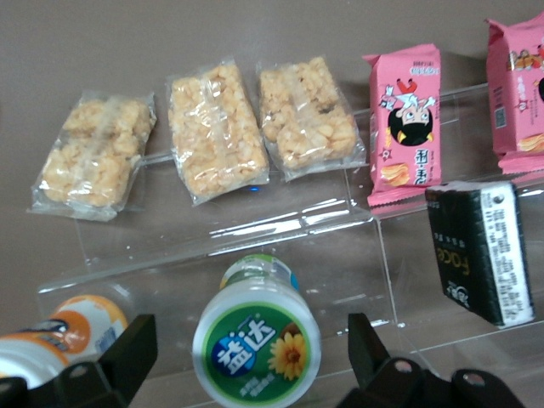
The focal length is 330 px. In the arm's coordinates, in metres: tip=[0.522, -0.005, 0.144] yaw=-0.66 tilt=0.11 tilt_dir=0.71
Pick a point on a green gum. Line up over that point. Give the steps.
Green gum: at (257, 342)
Going straight down, the gripper lands at: (255, 317)
Error right in the picture: about 0.002 m
Error up in the picture: about -0.005 m
Picture right, in the arm's axes = (cos(yaw), sin(yaw)) = (cos(-0.66), sin(-0.66)) = (0.790, -0.613)
Picture up, in the arm's axes = (-sin(yaw), cos(yaw)) = (0.613, 0.790)
Move = error right * picture right + error up * picture up = 0.002 * (0.790, -0.613) + (-0.005) * (0.613, 0.790) = (-0.001, -0.005) m
Goal = tip + move = (0.522, -0.005) + (-0.001, -0.005) = (0.521, -0.010) m
Distance to move = sqrt((-0.001)^2 + (-0.005)^2) = 0.005 m
Lined up already (within 0.02 m)? 0.005 < 0.02, so yes
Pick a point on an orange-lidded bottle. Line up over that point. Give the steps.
Orange-lidded bottle: at (64, 336)
Going straight down, the gripper lands at: (255, 317)
Error right in the picture: about -0.097 m
Error up in the picture: about -0.011 m
Picture right, in the arm's axes = (cos(yaw), sin(yaw)) = (cos(-0.66), sin(-0.66)) = (0.790, -0.613)
Picture up, in the arm's axes = (-sin(yaw), cos(yaw)) = (0.613, 0.790)
Move = error right * picture right + error up * picture up = -0.097 * (0.790, -0.613) + (-0.011) * (0.613, 0.790) = (-0.083, 0.051) m
Goal = tip + move = (0.522, -0.005) + (-0.083, 0.051) = (0.439, 0.046) m
Distance to move = sqrt((-0.083)^2 + 0.051^2) = 0.097 m
Lined up already (within 0.02 m)? 0.097 >= 0.02, so no
